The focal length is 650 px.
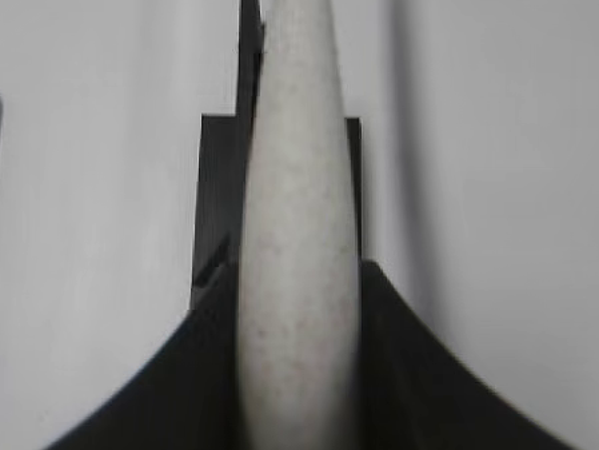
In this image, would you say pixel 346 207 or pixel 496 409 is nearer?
pixel 496 409

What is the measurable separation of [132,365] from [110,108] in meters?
0.12

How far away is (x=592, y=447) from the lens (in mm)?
296

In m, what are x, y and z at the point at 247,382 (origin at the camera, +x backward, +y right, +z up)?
(-0.092, -0.007, -0.022)

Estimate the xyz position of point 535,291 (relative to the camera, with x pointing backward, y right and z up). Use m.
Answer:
(-0.309, 0.110, -0.031)

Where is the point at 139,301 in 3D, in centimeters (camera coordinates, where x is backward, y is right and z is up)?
(-30.6, -7.4, -3.5)

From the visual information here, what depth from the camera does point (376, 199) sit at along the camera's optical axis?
317mm

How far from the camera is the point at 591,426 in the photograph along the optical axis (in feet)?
0.98

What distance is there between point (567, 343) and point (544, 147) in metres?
0.09

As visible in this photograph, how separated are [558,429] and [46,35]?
308 millimetres

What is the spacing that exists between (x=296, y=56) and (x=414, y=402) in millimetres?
68

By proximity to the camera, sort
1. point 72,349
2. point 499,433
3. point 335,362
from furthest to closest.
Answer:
point 72,349 > point 335,362 > point 499,433

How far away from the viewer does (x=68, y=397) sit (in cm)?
29.8

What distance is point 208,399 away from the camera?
0.08 m

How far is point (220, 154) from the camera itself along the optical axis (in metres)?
0.31

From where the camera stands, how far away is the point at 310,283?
95mm

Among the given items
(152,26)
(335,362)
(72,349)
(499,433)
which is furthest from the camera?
(152,26)

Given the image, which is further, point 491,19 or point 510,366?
point 491,19

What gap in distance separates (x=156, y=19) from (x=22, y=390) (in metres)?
0.19

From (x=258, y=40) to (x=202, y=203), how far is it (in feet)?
0.40

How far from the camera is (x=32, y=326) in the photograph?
30.4 centimetres

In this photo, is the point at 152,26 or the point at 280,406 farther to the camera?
the point at 152,26

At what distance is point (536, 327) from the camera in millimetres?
306
